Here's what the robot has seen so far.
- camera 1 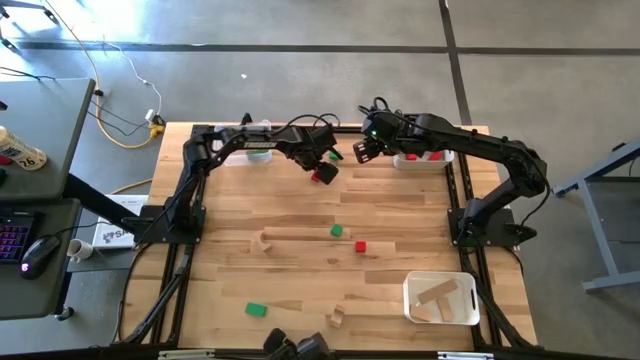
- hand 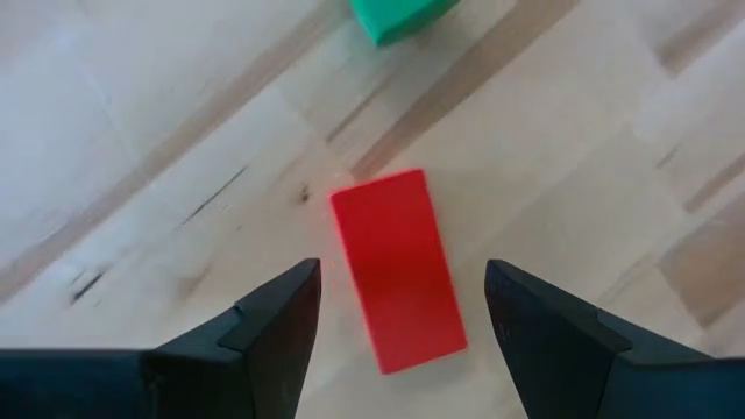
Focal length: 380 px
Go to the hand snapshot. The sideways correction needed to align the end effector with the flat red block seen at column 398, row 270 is 0.003 m to the left.
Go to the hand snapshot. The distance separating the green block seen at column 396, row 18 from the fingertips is 0.074 m.
